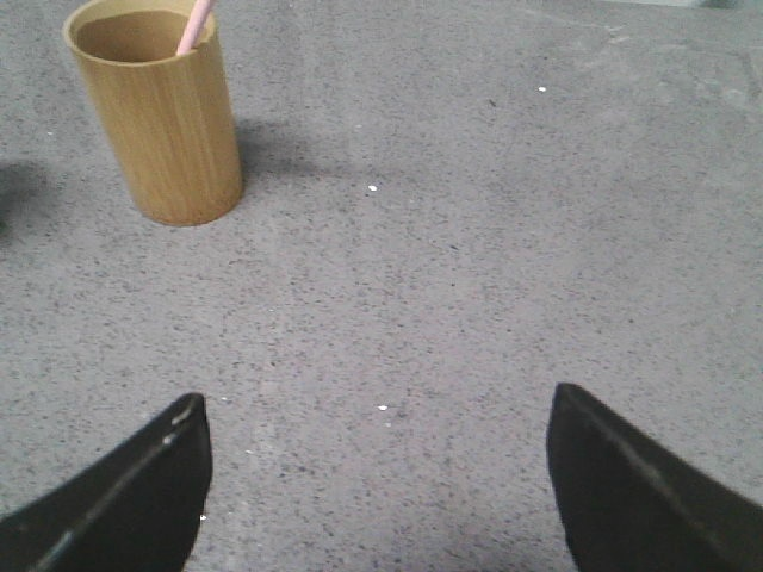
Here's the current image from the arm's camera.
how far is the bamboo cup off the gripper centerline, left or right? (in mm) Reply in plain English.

For the bamboo cup: 125 mm left.

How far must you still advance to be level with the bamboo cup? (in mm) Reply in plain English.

244 mm.

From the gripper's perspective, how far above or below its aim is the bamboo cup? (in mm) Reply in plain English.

Go 43 mm up.

